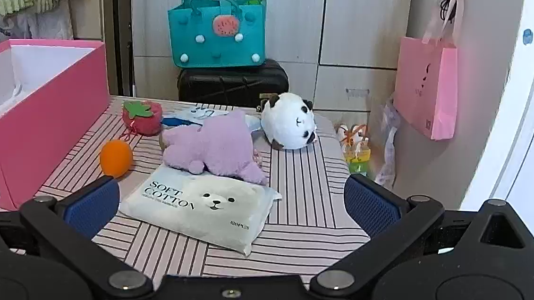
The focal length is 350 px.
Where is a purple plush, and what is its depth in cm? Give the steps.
Position in the image: (220, 145)
Endpoints: (176, 168), (252, 146)
Span in pixels = sqrt((252 - 176)**2 + (168 - 146)**2) = 79 px
Real span ~ 8.5 cm
Depth = focal length * real span / span in pixels = 350 * 8.5 / 79 = 37.7 cm
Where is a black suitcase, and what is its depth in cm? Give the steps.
Position in the image: (207, 86)
Endpoints: (178, 93), (287, 79)
Span in pixels = sqrt((287 - 178)**2 + (93 - 79)**2) = 110 px
Real span ~ 33.4 cm
Depth = focal length * real span / span in pixels = 350 * 33.4 / 110 = 106.3 cm
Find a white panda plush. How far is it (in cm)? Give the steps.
Position in the image: (288, 122)
Endpoints: (288, 92), (288, 149)
Span in pixels = 149 - 92 = 57 px
Real span ~ 7.1 cm
Depth = focal length * real span / span in pixels = 350 * 7.1 / 57 = 43.6 cm
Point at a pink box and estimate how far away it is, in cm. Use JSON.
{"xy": [7, 113], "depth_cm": 28.6}
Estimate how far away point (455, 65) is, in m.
0.78
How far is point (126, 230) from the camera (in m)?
0.30
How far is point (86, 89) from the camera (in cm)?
45.7
